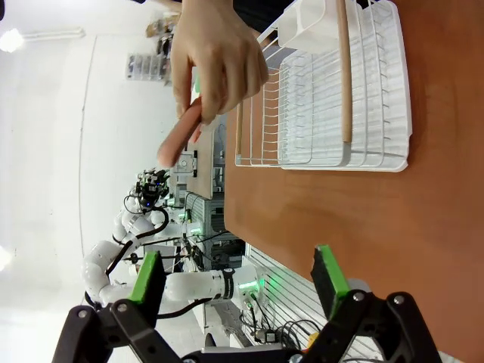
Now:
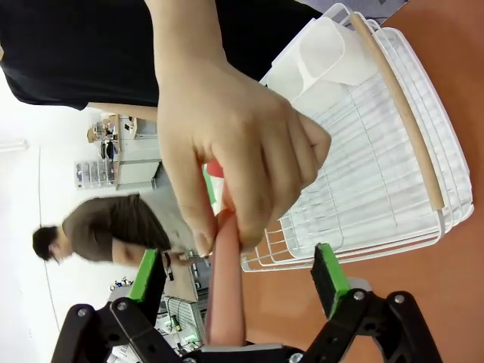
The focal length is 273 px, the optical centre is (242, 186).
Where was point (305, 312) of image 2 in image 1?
[278, 216]
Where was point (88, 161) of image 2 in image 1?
[142, 54]
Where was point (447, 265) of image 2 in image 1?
[378, 206]
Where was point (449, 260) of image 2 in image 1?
[381, 202]
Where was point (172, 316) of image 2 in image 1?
[187, 210]
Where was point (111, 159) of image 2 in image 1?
[165, 56]
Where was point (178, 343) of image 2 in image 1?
[184, 234]
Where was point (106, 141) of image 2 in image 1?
[163, 39]
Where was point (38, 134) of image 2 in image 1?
[97, 24]
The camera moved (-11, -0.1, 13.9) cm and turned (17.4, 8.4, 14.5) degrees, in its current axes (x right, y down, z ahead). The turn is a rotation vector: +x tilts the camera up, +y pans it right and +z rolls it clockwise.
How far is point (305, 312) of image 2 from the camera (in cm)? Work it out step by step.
In image 1: (278, 216)
Lens distortion: too large to triangulate
Estimated depth ≈ 60.3 cm
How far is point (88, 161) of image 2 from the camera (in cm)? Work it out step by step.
In image 1: (142, 54)
Lens distortion: too large to triangulate
Estimated depth ≈ 516.2 cm
